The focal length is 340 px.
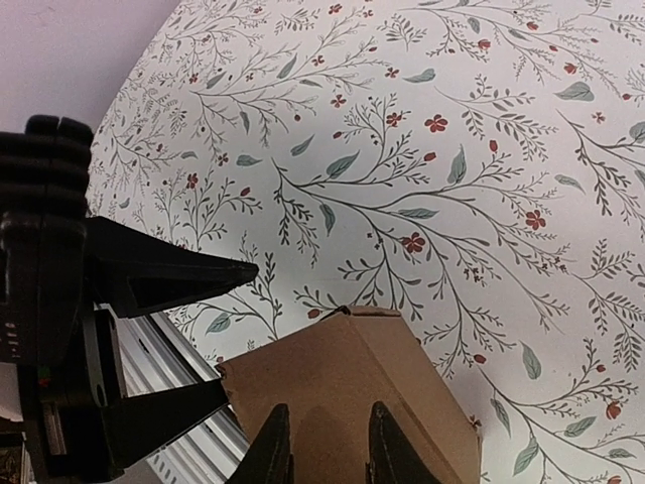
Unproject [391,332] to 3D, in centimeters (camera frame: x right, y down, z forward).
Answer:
(3.7, 5.0, 17.9)

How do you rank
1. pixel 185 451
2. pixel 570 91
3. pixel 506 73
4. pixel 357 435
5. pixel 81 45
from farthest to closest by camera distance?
pixel 81 45 > pixel 185 451 > pixel 506 73 > pixel 570 91 > pixel 357 435

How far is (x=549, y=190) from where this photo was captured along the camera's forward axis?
0.202m

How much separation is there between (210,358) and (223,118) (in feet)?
0.827

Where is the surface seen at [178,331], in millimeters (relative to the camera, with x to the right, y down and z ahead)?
(-146, 92, 318)

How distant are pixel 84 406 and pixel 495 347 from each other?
22.2 cm

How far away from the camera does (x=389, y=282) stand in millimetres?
239

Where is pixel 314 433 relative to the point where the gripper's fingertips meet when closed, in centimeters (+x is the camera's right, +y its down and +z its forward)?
(-0.4, 1.5, 1.4)

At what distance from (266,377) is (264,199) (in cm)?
20.8

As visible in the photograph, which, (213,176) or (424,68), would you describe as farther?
(213,176)

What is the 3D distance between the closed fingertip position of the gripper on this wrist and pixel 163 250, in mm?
88

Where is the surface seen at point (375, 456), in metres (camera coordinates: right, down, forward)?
(0.013, 0.056, 0.077)

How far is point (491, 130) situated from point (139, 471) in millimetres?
506

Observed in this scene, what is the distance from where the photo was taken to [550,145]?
0.674 feet

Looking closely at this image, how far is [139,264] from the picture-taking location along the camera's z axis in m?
0.119

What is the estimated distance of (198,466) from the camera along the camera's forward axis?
0.273 meters

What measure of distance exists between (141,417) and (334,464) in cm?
6.6

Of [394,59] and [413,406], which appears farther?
[394,59]

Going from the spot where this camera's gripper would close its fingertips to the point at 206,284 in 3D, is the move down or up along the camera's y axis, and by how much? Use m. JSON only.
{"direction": "up", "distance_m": 0.032}

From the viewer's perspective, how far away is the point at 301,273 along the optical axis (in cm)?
27.1

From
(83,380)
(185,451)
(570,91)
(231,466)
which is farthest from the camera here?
(185,451)

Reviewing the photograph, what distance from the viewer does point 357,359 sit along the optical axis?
12.8 centimetres

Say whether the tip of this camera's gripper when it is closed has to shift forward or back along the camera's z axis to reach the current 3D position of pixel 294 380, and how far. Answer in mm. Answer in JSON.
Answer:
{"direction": "forward", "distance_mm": 26}

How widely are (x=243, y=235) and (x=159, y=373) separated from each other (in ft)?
0.587

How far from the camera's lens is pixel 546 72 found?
0.703 ft

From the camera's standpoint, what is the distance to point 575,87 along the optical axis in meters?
0.202

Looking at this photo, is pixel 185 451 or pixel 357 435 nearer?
pixel 357 435
